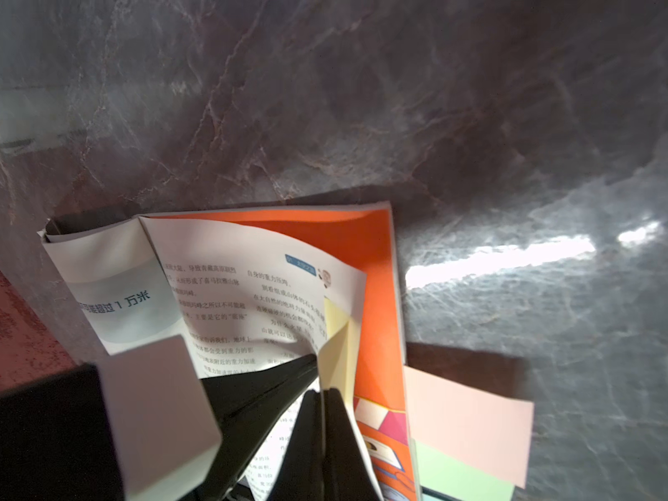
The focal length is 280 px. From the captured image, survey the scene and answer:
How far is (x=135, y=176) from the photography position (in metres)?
0.18

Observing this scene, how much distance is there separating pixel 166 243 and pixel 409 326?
16.8 centimetres

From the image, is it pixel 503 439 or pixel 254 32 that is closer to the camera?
pixel 254 32

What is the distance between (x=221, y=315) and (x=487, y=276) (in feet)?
0.56

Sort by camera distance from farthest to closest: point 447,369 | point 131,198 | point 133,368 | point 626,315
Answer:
point 131,198
point 447,369
point 626,315
point 133,368

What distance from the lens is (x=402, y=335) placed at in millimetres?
145

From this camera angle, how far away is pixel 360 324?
0.472ft

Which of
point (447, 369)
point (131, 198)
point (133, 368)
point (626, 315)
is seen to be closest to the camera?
point (133, 368)

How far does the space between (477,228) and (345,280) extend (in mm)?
62

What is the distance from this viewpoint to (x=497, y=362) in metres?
0.13

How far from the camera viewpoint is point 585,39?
0.258 ft

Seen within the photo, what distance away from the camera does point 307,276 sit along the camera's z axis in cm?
15.2

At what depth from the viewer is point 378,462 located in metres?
0.20

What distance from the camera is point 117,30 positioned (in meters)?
0.14

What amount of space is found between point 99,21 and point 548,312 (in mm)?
247

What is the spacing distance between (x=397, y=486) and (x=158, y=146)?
264 millimetres

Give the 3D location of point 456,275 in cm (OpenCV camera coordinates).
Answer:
(5.1, 1.0, 12.2)

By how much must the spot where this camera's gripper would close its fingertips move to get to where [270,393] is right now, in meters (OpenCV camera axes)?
(-0.030, 0.023, 0.055)

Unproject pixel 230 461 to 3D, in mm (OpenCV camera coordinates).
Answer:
(-47, 88, 124)

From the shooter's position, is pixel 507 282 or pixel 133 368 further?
pixel 507 282

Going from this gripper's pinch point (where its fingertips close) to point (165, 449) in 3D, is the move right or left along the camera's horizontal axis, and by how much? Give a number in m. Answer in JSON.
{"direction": "left", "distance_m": 0.034}

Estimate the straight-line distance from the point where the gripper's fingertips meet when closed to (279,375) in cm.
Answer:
7.2

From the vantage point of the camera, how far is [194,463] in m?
0.07

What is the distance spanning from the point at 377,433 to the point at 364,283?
0.11m

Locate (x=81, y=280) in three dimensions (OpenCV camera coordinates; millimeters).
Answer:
(-179, 20, 189)

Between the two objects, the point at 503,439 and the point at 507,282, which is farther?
the point at 503,439

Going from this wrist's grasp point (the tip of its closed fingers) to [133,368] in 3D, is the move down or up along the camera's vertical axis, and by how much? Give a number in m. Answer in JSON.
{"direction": "up", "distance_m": 0.022}
